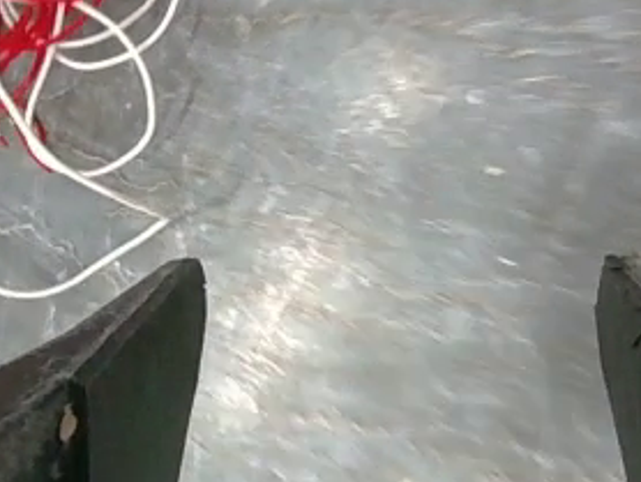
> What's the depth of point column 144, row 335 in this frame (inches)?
~4.8 inches
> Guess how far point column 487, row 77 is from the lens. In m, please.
~0.248 meters
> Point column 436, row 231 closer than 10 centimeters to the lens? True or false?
false
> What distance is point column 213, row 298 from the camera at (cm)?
~28.2 centimeters
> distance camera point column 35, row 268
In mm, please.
~302 millimeters
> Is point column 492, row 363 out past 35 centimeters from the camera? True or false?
false
